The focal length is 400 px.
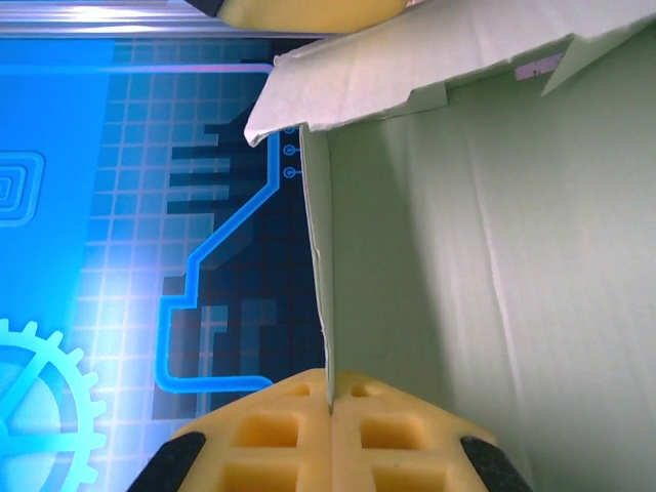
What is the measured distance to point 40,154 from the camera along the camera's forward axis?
572 mm

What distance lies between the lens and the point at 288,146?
1.929 feet

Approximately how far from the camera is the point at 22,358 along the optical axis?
19.18 inches

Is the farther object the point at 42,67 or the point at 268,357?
the point at 42,67

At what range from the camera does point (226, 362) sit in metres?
0.493

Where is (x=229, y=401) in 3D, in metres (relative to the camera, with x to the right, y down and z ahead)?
(-0.119, 0.188, 0.478)

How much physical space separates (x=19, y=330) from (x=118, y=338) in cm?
12.5

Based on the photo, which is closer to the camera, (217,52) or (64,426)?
(64,426)

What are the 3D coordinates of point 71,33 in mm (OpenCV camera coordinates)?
(-408, -337, 627)

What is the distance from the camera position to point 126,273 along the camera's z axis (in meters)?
0.525

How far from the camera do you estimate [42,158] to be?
570 mm

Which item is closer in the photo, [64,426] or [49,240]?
[64,426]

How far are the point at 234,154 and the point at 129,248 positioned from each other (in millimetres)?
195

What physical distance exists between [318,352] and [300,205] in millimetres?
199

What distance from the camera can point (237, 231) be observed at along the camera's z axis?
547mm

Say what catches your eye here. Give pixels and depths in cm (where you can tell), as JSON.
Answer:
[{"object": "blue back wall", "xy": [103, 256], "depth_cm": 53.0}, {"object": "upright green wall", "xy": [492, 256]}]

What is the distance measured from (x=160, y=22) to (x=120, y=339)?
48.5cm

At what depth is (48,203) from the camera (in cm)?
55.0
